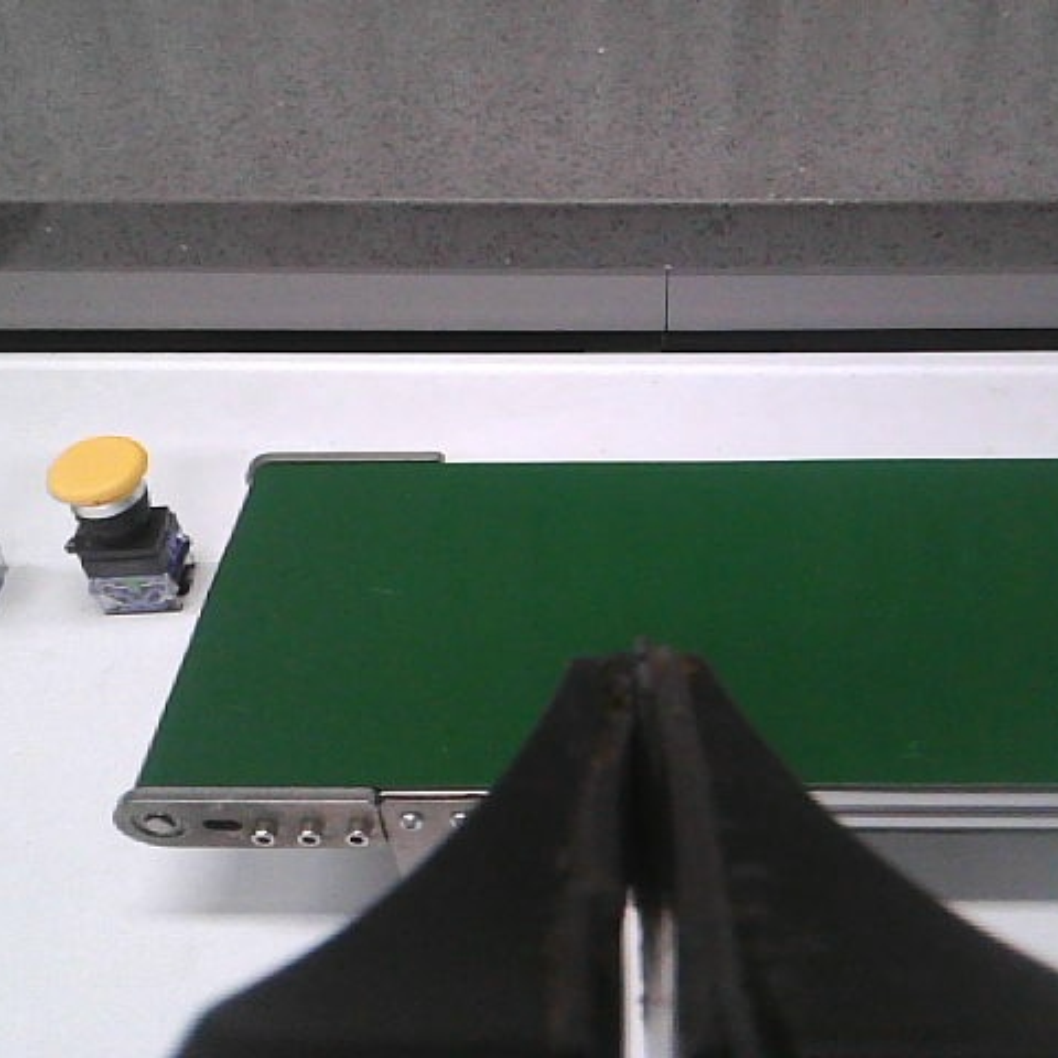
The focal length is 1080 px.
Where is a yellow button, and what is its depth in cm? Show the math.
Location: (100, 472)
Opposite edges: (49, 471), (144, 471)
Size in the image = 144 - 49 = 95 px
Real size ~ 3.6 cm
Depth = focal length * real size / size in the image = 1080 * 3.6 / 95 = 40.9 cm
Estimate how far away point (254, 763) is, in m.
0.340
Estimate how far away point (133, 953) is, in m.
0.365
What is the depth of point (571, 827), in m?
0.081
